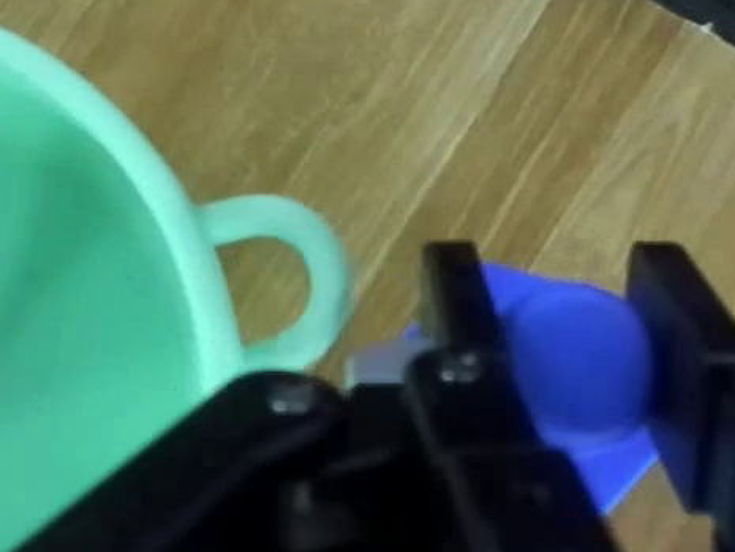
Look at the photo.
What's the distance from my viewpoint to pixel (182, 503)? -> Around 10.5 cm.
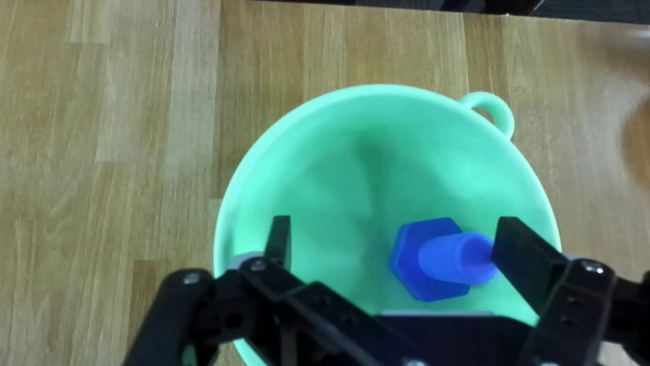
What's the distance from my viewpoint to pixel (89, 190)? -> Around 21.0 cm.
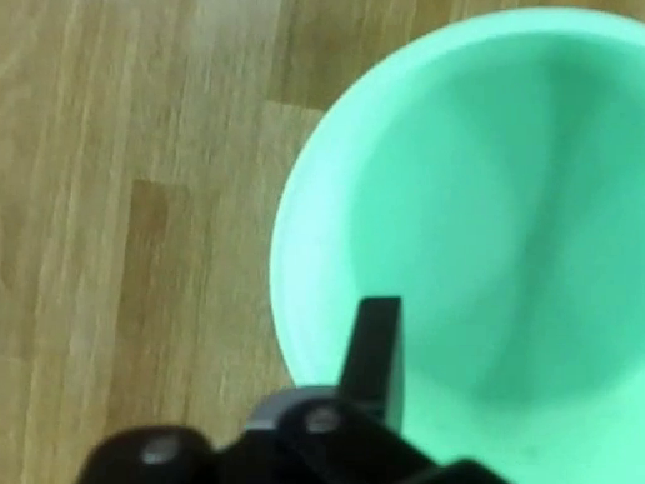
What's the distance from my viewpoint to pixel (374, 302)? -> Around 15.3 cm.
